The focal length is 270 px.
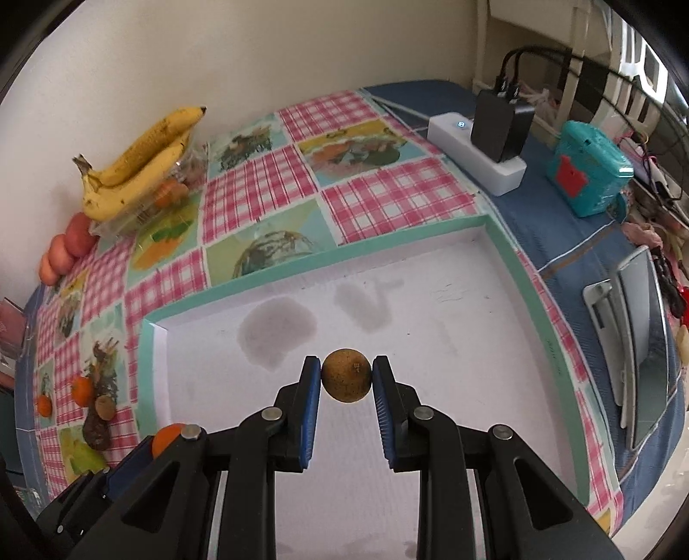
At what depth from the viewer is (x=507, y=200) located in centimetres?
21.2

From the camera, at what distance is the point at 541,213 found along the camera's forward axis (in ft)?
0.655

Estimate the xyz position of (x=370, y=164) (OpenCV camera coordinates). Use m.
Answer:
(0.027, -0.130, 0.239)

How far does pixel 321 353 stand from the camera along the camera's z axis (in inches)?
6.97

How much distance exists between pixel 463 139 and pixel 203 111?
30.5 centimetres

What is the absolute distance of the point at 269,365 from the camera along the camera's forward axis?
0.178 m

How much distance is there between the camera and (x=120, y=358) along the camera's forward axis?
20.3 cm

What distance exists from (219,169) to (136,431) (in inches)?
12.99

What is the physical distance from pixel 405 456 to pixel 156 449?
14.9cm

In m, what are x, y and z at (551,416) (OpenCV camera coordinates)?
(0.146, 0.085, 0.128)

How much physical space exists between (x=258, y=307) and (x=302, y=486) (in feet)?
0.448

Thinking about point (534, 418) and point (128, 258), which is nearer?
point (534, 418)

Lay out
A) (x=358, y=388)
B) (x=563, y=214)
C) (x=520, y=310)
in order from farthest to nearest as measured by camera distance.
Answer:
1. (x=563, y=214)
2. (x=520, y=310)
3. (x=358, y=388)

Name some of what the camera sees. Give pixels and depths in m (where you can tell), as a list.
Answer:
- orange (167, 436)
- power strip (468, 152): 0.216 m
- small round brown fruit (346, 381): 0.121 m

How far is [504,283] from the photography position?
0.172 m

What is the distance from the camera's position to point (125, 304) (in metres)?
0.225

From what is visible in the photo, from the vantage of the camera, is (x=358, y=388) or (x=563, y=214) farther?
(x=563, y=214)

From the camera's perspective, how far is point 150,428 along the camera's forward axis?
0.147 m
